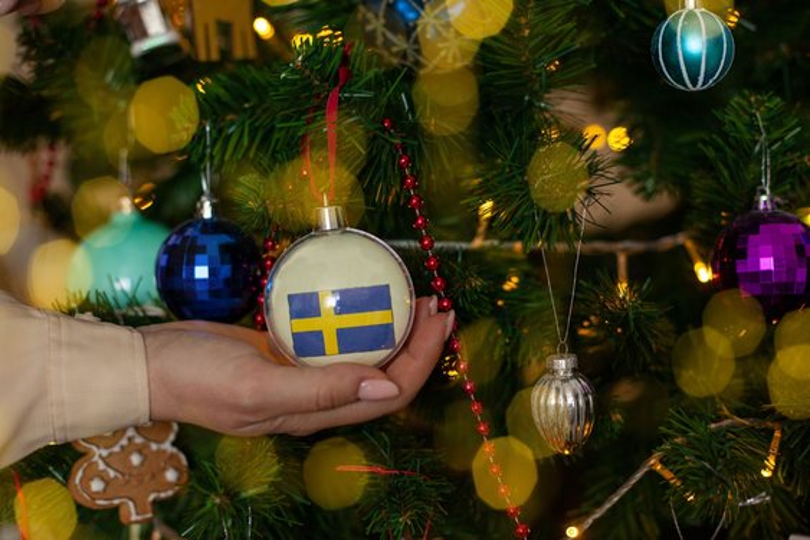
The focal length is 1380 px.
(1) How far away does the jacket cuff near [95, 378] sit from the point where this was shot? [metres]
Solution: 0.754m.
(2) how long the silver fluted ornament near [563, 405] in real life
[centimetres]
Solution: 5.4cm.
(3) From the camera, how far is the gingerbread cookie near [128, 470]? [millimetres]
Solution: 835mm.
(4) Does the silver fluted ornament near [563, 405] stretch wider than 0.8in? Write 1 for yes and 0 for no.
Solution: 1
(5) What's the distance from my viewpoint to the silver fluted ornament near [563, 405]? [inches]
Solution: 29.6in.
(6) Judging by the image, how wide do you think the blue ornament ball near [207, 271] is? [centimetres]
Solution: 6.3cm.
